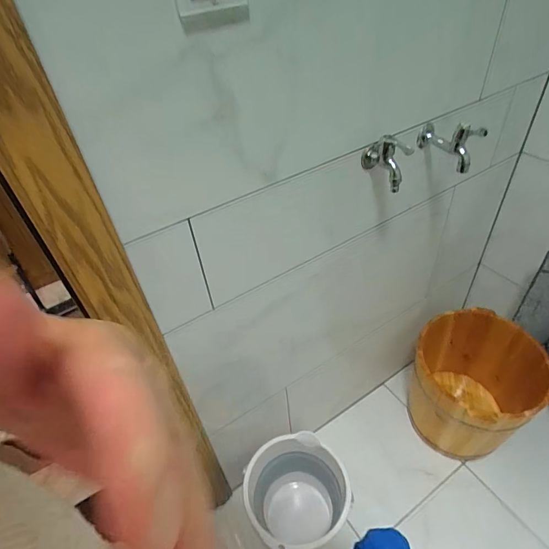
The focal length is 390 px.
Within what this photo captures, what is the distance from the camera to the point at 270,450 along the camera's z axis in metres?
1.065

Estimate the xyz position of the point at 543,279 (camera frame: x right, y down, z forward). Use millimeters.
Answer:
(741, 14, 1064)

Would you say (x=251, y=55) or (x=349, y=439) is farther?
(x=349, y=439)

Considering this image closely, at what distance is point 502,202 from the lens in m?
1.158

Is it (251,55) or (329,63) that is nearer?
(251,55)

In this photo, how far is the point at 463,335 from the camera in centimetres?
129.6

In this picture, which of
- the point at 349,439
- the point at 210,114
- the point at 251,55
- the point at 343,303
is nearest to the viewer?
the point at 251,55

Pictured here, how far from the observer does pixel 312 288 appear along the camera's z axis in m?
0.825

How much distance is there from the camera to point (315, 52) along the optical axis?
1.522ft

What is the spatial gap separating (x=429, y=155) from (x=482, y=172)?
30.5cm

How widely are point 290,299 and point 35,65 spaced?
1.874ft

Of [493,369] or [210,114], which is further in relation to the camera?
[493,369]

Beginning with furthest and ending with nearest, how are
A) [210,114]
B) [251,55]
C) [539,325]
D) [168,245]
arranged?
[539,325], [168,245], [210,114], [251,55]

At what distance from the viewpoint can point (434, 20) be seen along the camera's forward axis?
61.8 centimetres

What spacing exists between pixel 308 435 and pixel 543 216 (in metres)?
0.971

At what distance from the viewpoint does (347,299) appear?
0.920 meters

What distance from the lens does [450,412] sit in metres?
1.085

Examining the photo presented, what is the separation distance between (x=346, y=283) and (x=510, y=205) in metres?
0.662

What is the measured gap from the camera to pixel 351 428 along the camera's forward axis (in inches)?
53.26

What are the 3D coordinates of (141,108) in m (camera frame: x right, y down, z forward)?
(-0.174, -0.218, 0.507)

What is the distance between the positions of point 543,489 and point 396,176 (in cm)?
122.4

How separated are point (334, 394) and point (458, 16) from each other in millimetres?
1052

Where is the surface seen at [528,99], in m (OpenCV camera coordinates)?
(0.606, -0.417, 0.921)
